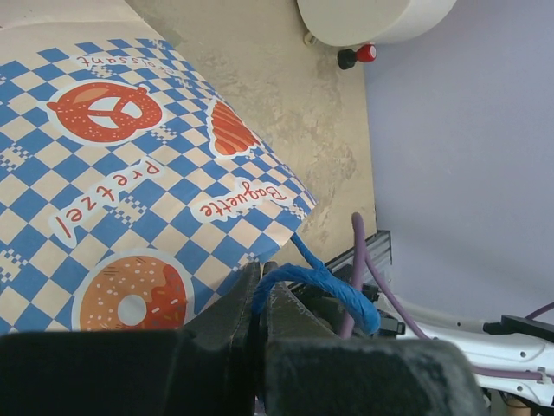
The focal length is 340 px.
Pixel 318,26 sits 59.2 cm from the camera.
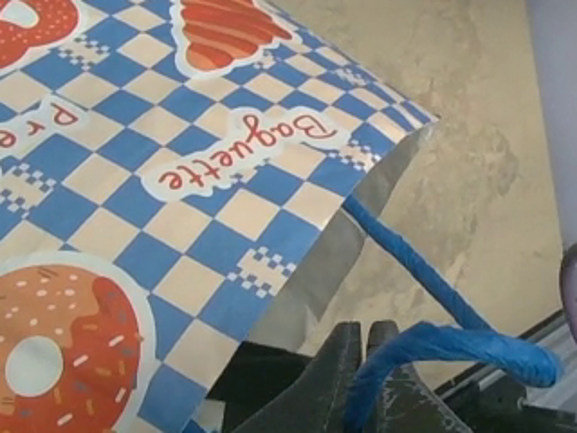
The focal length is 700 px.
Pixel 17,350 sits 14.5 cm from the camera.
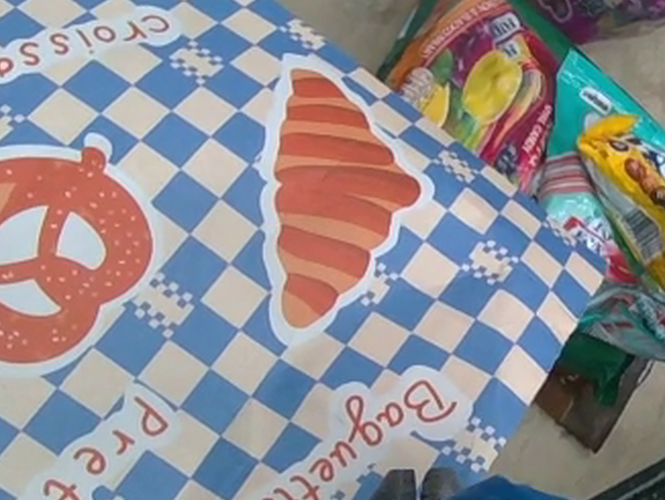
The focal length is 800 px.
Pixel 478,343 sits 20.2 cm from the camera.
